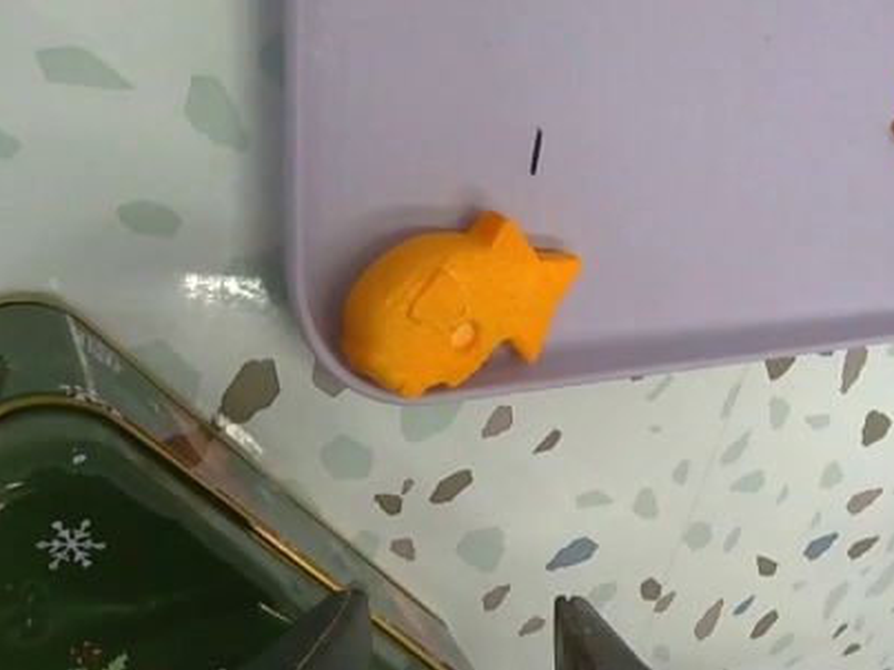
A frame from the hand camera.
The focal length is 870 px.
Q: How far should the jaws open to grab the fish-shaped orange cookie @ column 449, row 311? I need it in cm. A rough figure will do.
A: approx. 3 cm
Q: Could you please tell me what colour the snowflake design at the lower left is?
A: White
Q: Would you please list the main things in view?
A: Orange fish-shaped object, pale purple tray, green gold-rimmed tray, speckled surface, dark gripper tips
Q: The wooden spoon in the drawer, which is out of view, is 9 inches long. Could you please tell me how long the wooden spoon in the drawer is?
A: The wooden spoon in the drawer is 9 inches long.
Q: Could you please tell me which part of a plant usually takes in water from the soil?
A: The roots
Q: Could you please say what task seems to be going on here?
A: Possibly picking up or placing a small object
